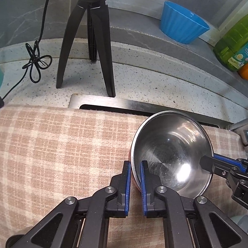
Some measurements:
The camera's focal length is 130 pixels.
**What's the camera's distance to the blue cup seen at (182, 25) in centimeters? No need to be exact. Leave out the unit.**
17

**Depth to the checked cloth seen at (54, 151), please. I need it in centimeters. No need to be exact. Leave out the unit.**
15

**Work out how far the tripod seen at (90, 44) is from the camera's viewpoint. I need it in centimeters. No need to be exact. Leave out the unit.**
19

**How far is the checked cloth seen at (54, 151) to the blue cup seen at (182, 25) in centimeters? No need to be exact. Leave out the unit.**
30

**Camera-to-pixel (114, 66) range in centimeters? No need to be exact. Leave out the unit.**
26

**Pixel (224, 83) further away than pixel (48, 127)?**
Yep.

